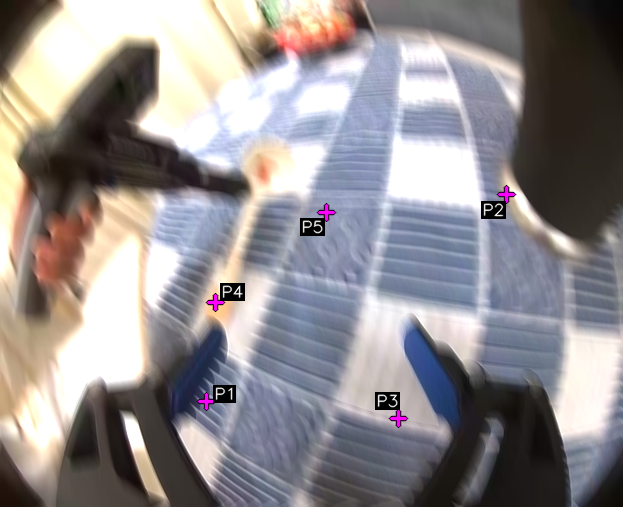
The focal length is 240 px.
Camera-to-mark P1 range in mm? 160mm
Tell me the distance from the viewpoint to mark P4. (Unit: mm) 191mm
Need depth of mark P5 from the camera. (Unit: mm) 191mm
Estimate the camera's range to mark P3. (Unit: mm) 109mm
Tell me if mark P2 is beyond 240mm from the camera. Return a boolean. false
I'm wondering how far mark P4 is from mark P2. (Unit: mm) 250mm
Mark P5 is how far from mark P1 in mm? 187mm
